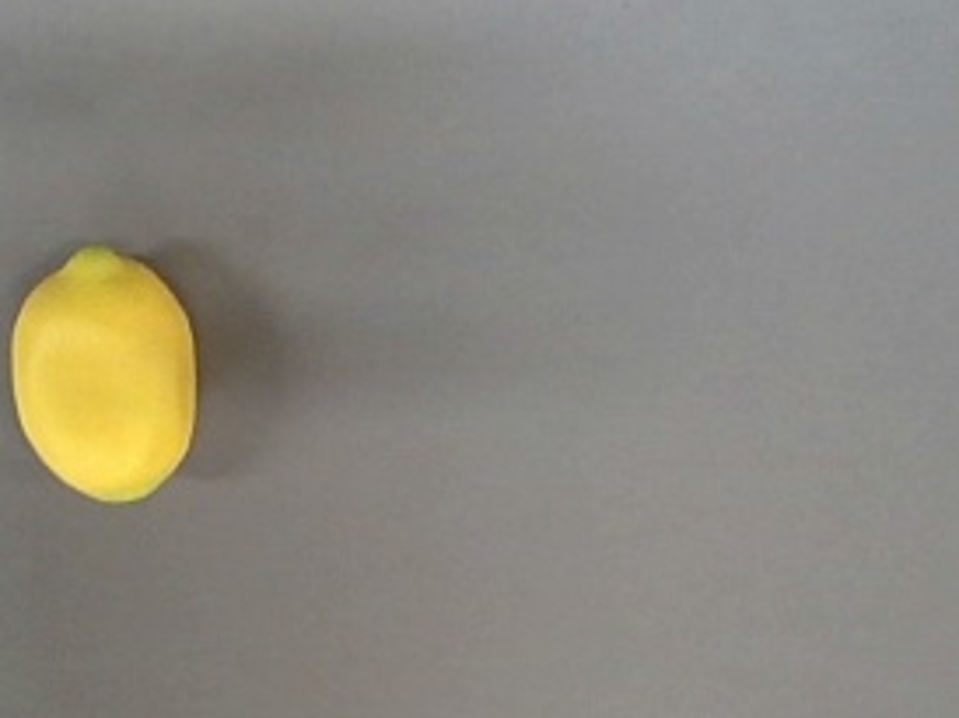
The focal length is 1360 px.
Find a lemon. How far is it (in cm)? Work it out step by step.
Location: (103, 334)
Edges: (103, 246), (103, 499)
Apparent span = 499 - 246 = 253 px
Actual span ≈ 8.8 cm
Distance = focal length * actual span / apparent span = 1360 * 8.8 / 253 = 47.3 cm
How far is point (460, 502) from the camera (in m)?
0.521
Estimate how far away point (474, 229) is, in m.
0.495
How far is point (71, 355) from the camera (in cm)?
45.3
